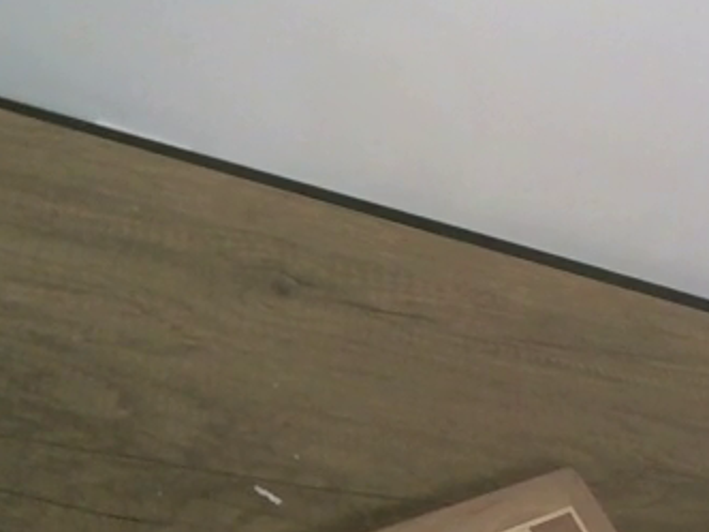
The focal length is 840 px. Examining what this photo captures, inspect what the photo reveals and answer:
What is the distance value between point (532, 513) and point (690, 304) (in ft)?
1.116

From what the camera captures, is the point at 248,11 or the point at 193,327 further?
the point at 248,11

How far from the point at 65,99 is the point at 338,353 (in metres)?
0.257

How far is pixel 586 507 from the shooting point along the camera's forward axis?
1.461 feet

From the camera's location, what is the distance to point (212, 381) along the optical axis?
1.502 feet

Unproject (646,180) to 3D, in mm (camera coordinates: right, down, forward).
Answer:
(221, -65, 621)

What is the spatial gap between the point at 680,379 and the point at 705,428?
43mm

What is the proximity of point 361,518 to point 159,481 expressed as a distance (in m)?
0.103

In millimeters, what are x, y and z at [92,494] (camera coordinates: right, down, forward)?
(-120, 106, 392)

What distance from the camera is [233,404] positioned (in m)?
0.451

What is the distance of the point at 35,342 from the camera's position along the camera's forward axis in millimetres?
441

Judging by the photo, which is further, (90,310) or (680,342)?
(680,342)

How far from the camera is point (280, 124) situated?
59.6 centimetres

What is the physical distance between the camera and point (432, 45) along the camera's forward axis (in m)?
0.551

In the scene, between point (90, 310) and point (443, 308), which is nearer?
point (90, 310)

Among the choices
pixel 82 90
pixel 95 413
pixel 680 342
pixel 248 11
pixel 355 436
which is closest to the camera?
pixel 95 413

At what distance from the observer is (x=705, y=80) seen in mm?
562

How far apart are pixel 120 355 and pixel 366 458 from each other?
0.141 m

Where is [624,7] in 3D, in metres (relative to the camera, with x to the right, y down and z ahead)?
(0.171, -0.164, 0.528)

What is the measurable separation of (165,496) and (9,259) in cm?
16.3

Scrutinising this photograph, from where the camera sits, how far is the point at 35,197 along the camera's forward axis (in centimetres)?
51.1

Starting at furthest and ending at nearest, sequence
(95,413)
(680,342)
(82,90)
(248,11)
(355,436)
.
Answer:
(680,342)
(82,90)
(248,11)
(355,436)
(95,413)

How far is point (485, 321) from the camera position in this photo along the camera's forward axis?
564 mm
